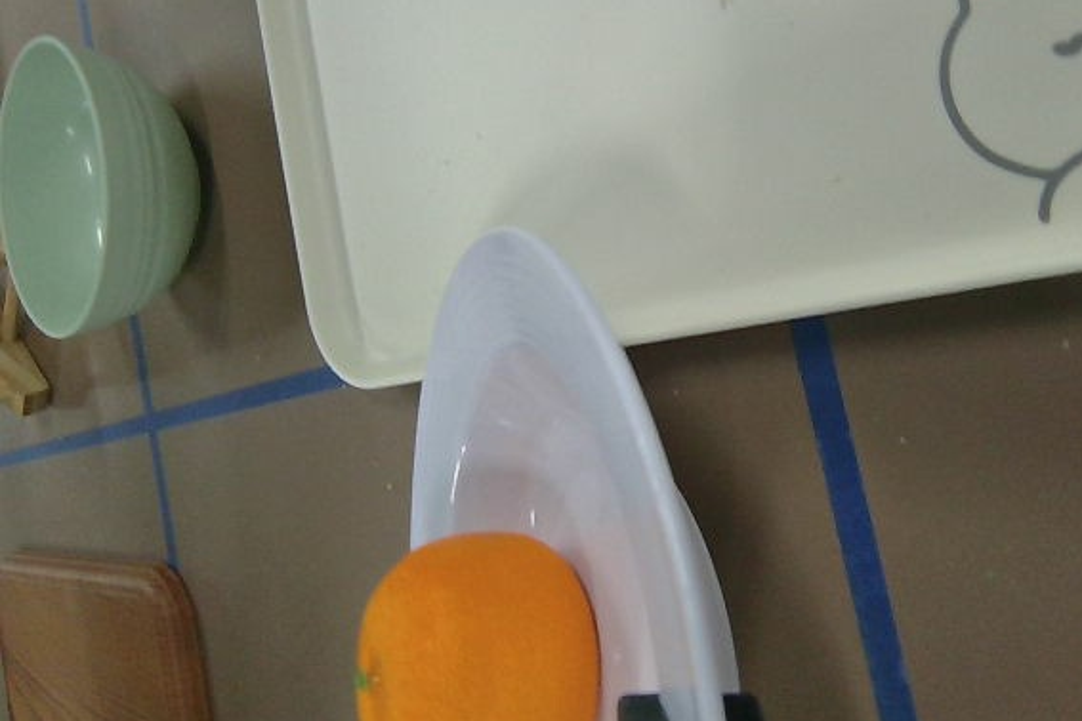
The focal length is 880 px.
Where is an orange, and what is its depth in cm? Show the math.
Location: (478, 630)
Opposite edges: (361, 630), (594, 630)
Size in the image = 594 − 361 = 233 px
Actual size ≈ 5.7 cm
Distance = focal length × actual size / size in the image = 880 × 5.7 / 233 = 21.5 cm
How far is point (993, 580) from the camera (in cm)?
19.8
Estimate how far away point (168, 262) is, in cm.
40.1
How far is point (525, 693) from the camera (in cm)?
20.7
